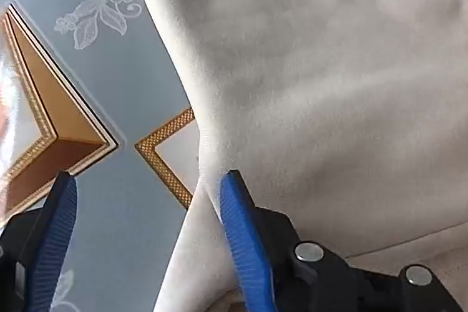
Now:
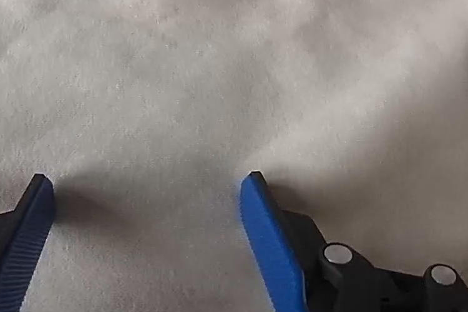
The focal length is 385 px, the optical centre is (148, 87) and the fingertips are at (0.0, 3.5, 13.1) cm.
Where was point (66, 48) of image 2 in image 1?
[365, 29]
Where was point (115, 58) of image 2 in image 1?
[397, 41]
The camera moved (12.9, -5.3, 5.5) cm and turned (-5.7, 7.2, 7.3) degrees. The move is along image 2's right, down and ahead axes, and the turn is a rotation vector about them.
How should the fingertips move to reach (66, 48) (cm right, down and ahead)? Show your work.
In image 1: (365, 29)
Lens distortion: too large to triangulate
Depth ≈ 15.3 cm
Right of the camera = (x - centre x) * depth / focal length = (66 - 148) * 15.3 / 385 = -3.3 cm
Down from the camera = (y - centre y) * depth / focal length = (48 - 87) * 15.3 / 385 = -1.5 cm
Offset = (right, down, depth) - fingertips = (-3.3, -1.5, 15.3) - (0.0, 3.5, 13.1) = (-3.3, -5.0, 2.2) cm
Between the fingers? no
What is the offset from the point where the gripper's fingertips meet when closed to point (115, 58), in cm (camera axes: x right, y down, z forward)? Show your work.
In image 1: (397, 41)
Lens distortion: too large to triangulate
Depth ≈ 15.0 cm
Right of the camera = (x - centre x) * depth / focal length = (115 - 148) * 15.0 / 385 = -1.3 cm
Down from the camera = (y - centre y) * depth / focal length = (58 - 87) * 15.0 / 385 = -1.1 cm
Offset = (right, down, depth) - fingertips = (-1.3, -1.1, 15.0) - (0.0, 3.5, 13.1) = (-1.3, -4.6, 1.9) cm
Between the fingers? no
